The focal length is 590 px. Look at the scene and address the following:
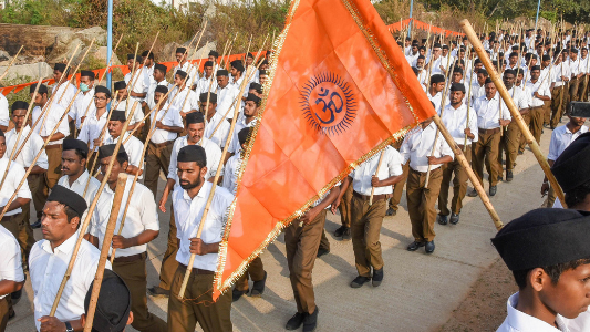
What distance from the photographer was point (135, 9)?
21297mm

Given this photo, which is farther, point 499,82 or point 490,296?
point 490,296

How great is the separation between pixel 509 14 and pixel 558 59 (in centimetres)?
1926

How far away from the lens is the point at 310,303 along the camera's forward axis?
17.7 ft

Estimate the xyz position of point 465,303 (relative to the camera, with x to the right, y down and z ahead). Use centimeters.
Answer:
(167, 135, 604)

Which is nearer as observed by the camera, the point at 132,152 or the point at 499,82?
the point at 499,82

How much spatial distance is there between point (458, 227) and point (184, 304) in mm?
5022

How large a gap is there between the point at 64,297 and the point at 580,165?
3.02 m

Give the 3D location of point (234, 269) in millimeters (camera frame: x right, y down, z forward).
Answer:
(-351, 594, 3421)

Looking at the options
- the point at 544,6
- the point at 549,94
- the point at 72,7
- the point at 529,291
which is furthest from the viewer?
the point at 544,6

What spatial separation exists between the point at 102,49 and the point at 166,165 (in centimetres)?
1197

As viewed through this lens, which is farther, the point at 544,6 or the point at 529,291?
the point at 544,6

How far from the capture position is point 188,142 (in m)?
6.62

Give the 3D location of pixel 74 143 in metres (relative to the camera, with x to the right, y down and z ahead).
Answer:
(-2.13, -0.22, 5.60)

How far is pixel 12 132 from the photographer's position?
7907mm

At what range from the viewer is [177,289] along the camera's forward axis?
422cm

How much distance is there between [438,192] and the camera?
7.57 m

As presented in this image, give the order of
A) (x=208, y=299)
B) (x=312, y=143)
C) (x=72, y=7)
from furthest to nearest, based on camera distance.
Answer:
(x=72, y=7) > (x=208, y=299) > (x=312, y=143)

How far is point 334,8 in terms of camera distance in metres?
3.48

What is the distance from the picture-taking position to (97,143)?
23.1 feet

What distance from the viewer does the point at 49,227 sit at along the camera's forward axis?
3698mm

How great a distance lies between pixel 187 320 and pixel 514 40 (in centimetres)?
2236

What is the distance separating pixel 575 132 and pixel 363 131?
450cm
